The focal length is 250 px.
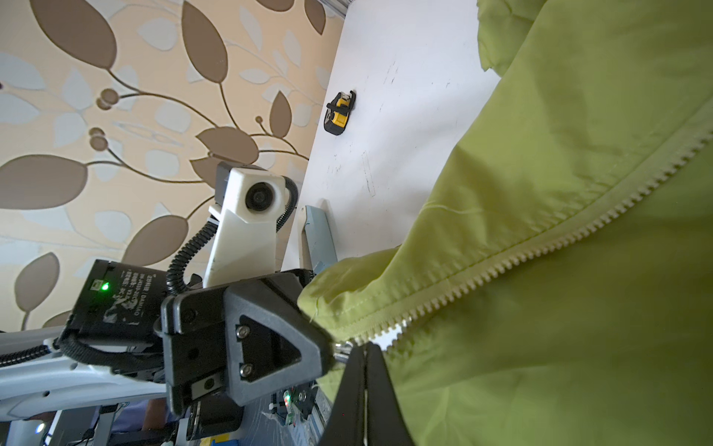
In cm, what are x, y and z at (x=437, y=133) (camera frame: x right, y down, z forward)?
(8.2, -8.9, 28.4)

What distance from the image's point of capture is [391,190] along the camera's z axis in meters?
0.334

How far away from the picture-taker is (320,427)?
0.343 m

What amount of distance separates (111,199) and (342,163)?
1.637ft

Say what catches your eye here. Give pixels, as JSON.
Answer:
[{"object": "zipper", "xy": [501, 266]}]

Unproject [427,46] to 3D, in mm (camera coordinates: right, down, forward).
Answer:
(83, -215, 336)

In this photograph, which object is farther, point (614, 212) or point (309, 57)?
point (309, 57)

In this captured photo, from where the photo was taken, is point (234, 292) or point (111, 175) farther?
point (111, 175)

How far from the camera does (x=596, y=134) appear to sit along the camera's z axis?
126 mm

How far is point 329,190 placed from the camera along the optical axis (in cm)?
50.3

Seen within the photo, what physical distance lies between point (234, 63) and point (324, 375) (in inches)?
27.43

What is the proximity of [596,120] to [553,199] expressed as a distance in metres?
0.042

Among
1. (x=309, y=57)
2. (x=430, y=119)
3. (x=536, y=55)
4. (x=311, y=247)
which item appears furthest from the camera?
(x=309, y=57)

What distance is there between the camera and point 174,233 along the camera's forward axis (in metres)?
0.592

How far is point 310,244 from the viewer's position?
0.436m

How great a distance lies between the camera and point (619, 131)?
12.0cm

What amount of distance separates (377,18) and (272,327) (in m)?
0.551

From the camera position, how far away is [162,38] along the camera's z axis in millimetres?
525
